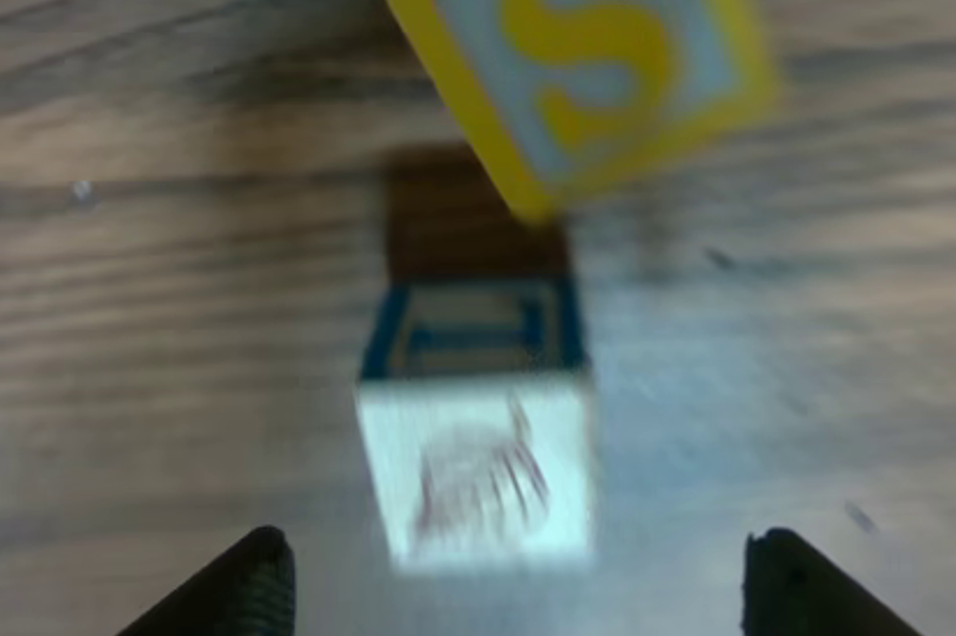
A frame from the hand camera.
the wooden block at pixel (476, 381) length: 4.2cm
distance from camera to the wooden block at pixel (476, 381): 9.3cm
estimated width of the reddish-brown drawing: 1.6cm
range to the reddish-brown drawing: 9.9cm
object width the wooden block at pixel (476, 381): 2.9cm
